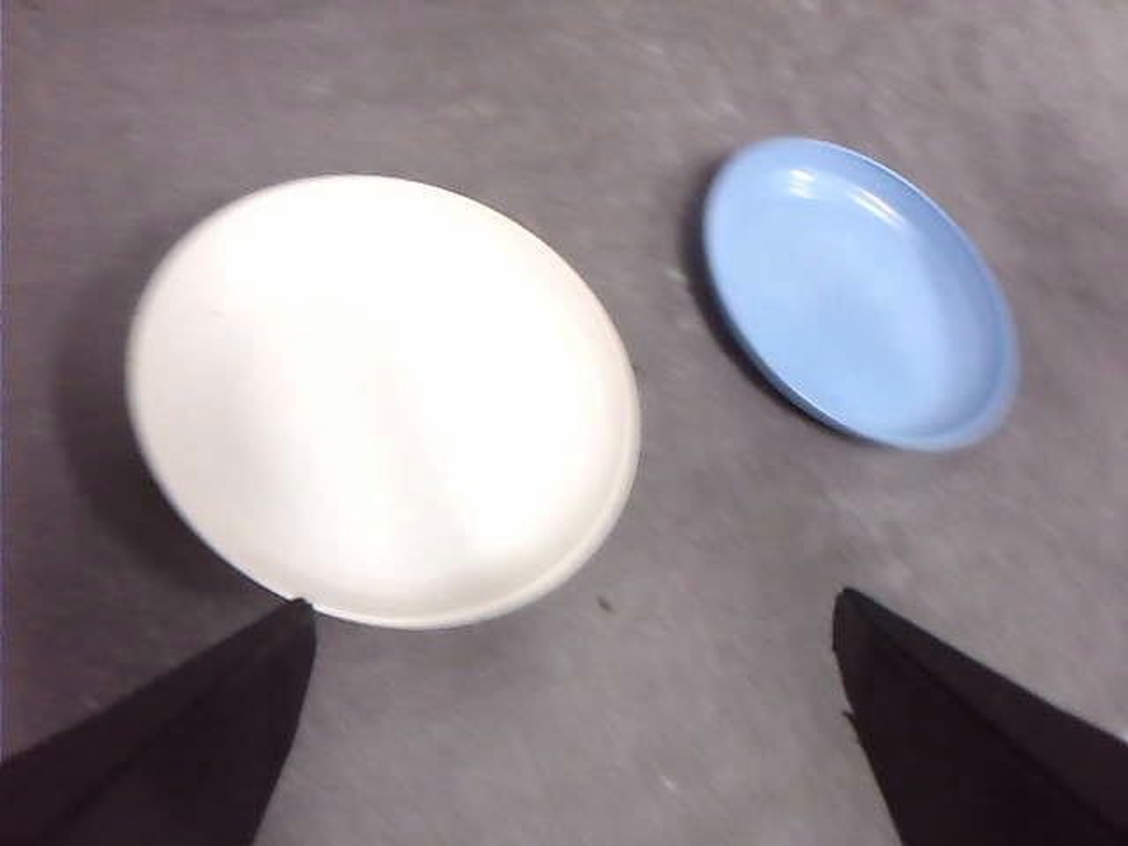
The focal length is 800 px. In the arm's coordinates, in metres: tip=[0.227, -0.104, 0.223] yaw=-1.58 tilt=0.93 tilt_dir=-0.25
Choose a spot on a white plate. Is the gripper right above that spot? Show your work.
White plate: at (385, 399)
Going straight down, the gripper lands at: (411, 782)
Gap right in the image ≈ -0.028 m
Gap up in the image ≈ 0.150 m
Image right, in the arm's axes = (cos(yaw), sin(yaw)) = (cos(-1.58), sin(-1.58)) = (-0.009, -1.000)
Image up, in the arm's axes = (-sin(yaw), cos(yaw)) = (1.000, -0.009)
Move = gap right × image right + gap up × image up = -0.028 × (-0.009, -1.000) + 0.150 × (1.000, -0.009) = (0.150, 0.027) m
New position = tip + move = (0.227, -0.104) + (0.150, 0.027) = (0.377, -0.077) m
Length of the move = √(0.150² + 0.027²) = 0.152 m
Lined up (within 0.02 m)? 0.152 ≥ 0.02, so no
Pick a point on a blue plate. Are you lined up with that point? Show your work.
Blue plate: at (862, 291)
Going straight down, the gripper lands at: (411, 782)
Gap right in the image ≈ 0.240 m
Gap up in the image ≈ 0.276 m
Image right, in the arm's axes = (cos(yaw), sin(yaw)) = (cos(-1.58), sin(-1.58)) = (-0.009, -1.000)
Image up, in the arm's axes = (-sin(yaw), cos(yaw)) = (1.000, -0.009)
Move = gap right × image right + gap up × image up = 0.240 × (-0.009, -1.000) + 0.276 × (1.000, -0.009) = (0.274, -0.242) m
New position = tip + move = (0.227, -0.104) + (0.274, -0.242) = (0.501, -0.346) m
Length of the move = √(0.274² + (-0.242)²) = 0.366 m
Lined up (within 0.02 m)? 0.366 ≥ 0.02, so no
